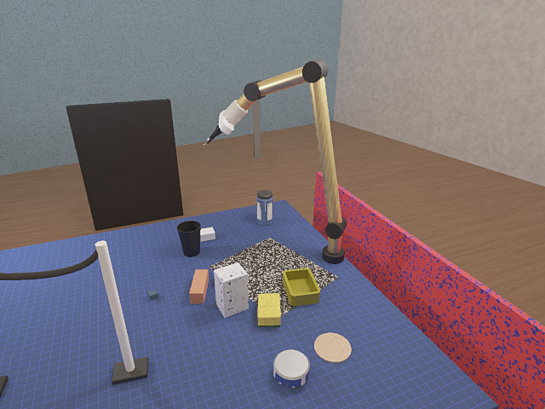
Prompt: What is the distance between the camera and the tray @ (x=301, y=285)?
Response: The image puts the tray @ (x=301, y=285) at a depth of 45.7 inches.

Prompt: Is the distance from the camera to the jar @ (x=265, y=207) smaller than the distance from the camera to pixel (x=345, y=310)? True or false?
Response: False

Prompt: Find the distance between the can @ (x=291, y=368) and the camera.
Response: Looking through the camera, the can @ (x=291, y=368) is about 33.3 inches away.

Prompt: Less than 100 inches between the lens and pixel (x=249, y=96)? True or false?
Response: True

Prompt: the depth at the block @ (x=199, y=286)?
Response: The estimated depth of the block @ (x=199, y=286) from the camera is 43.2 inches.

